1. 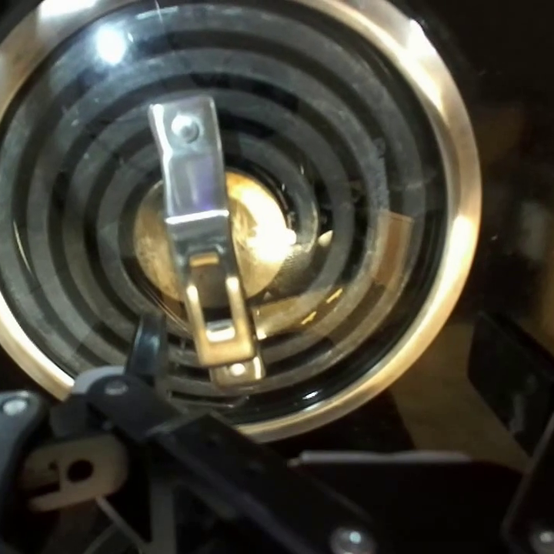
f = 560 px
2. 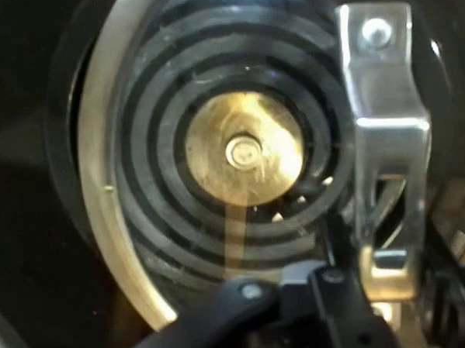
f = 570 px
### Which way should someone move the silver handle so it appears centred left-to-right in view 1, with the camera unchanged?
right

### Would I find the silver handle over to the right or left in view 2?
right

